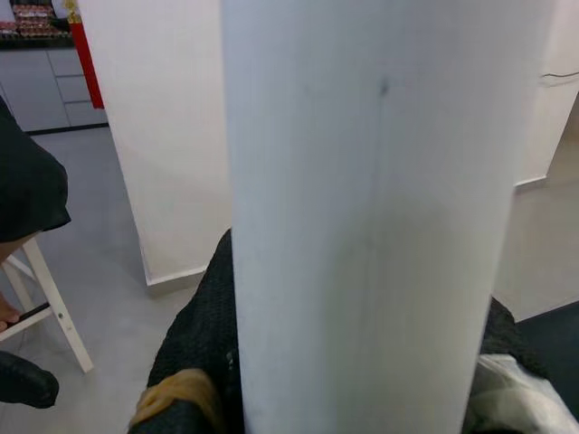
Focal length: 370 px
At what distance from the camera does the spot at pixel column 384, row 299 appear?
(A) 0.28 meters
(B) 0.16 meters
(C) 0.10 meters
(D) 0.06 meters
(D) 0.06 meters

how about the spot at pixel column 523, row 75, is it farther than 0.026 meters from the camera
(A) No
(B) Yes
(B) Yes

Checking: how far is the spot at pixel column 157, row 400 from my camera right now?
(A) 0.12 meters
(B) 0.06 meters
(B) 0.06 meters

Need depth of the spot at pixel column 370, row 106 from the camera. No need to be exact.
0.05 meters

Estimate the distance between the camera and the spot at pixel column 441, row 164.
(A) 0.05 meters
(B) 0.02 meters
(A) 0.05 meters

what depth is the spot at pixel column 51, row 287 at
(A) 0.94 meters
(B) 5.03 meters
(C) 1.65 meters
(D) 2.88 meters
(A) 0.94 meters

